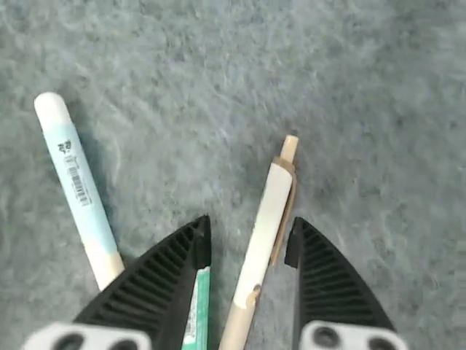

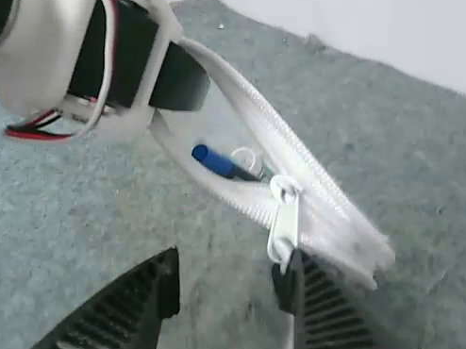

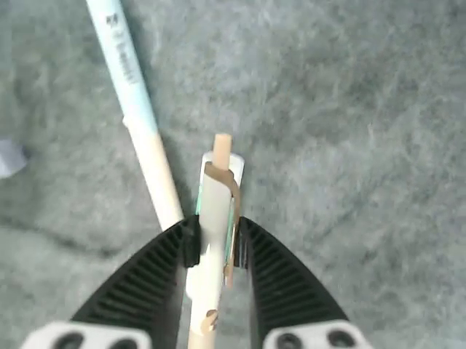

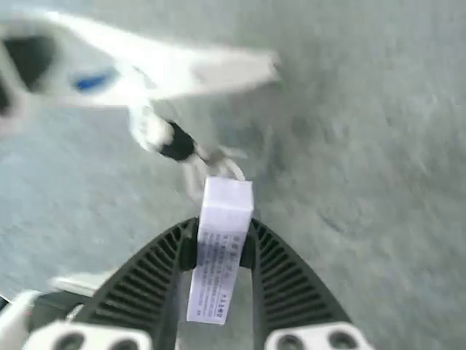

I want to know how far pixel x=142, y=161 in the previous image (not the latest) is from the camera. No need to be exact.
Somewhere near 16 cm.
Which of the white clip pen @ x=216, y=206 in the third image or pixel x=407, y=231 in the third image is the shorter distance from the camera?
The white clip pen @ x=216, y=206 in the third image is in front.
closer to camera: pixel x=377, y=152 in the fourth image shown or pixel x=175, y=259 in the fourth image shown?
Pixel x=175, y=259 in the fourth image shown is closer to the camera.
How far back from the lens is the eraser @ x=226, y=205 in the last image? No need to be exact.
The depth is 12 cm.
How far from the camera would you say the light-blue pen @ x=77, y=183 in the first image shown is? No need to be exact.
Roughly 14 cm.
